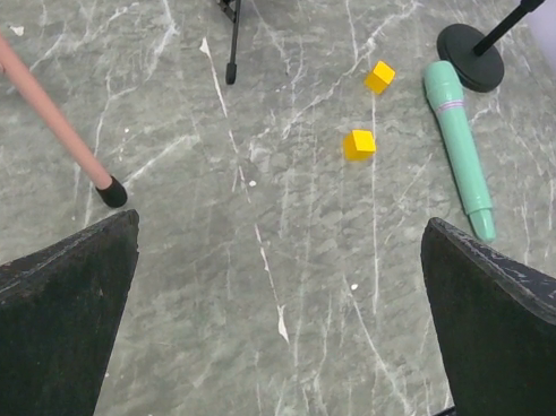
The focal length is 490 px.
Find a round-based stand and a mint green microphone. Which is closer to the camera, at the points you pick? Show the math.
Round-based stand: at (478, 69), depth ≈ 69.9 cm
Mint green microphone: at (442, 83), depth ≈ 61.9 cm
Depths: 61.9 < 69.9
Closer to the camera: mint green microphone
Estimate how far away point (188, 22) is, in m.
0.536
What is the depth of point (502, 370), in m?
0.091
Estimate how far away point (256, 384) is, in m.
0.404
